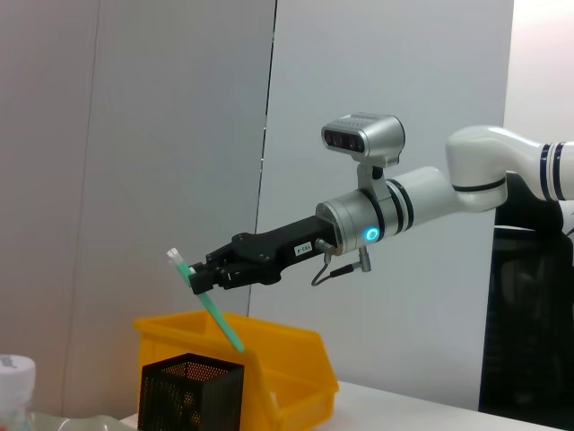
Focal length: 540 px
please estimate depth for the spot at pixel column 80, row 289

I'd estimate 64.1 centimeters.

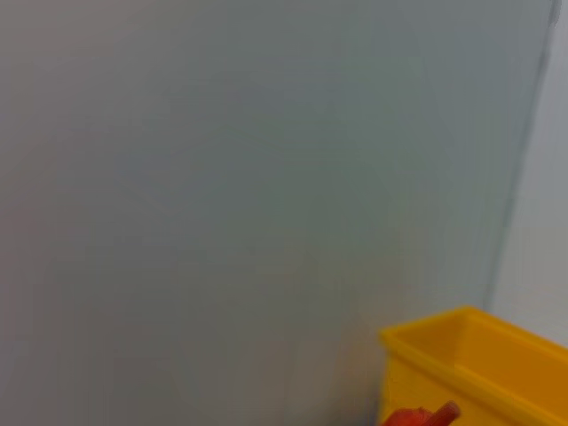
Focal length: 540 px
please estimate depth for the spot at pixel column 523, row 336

I'd estimate 50.1 centimeters.

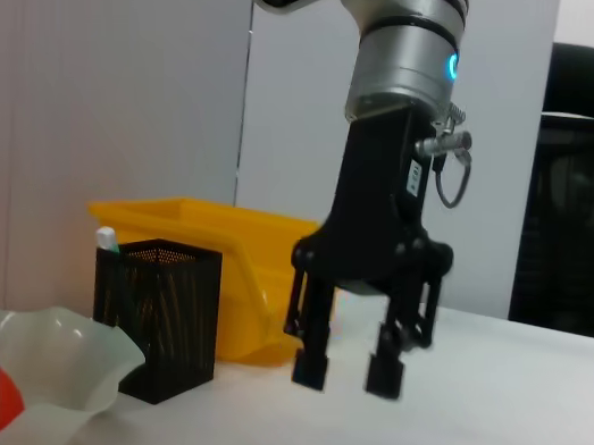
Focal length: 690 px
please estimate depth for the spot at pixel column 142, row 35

I'd estimate 76.9 centimeters.

